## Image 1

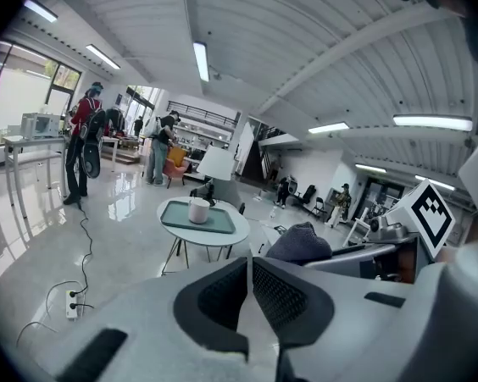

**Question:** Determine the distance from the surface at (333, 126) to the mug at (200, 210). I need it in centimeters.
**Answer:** 294 cm

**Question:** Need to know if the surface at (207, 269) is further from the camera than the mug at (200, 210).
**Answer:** no

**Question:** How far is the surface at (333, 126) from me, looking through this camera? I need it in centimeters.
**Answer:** 207 cm

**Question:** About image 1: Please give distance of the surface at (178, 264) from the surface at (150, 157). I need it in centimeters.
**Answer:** 210 cm

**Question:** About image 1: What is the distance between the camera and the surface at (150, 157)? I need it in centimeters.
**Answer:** 217 cm

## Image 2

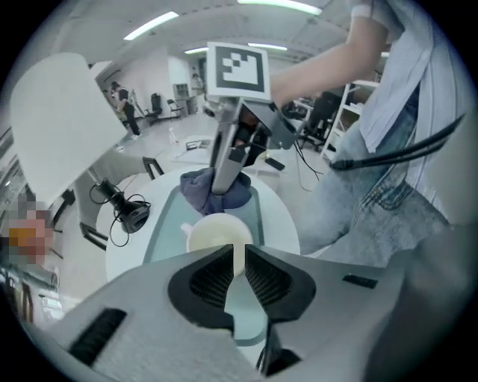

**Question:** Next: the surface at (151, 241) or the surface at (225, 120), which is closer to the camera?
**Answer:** the surface at (225, 120)

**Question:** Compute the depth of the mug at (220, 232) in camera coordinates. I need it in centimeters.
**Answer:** 14 cm

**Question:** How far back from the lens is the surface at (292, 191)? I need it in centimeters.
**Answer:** 131 cm

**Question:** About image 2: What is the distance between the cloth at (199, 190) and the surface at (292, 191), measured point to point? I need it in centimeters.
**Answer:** 138 cm

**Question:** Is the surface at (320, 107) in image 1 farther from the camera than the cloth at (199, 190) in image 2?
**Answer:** yes

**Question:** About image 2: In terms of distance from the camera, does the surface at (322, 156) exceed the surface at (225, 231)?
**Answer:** yes

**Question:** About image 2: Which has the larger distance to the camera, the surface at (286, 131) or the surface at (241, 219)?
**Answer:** the surface at (241, 219)

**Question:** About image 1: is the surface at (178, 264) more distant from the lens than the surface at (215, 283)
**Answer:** yes

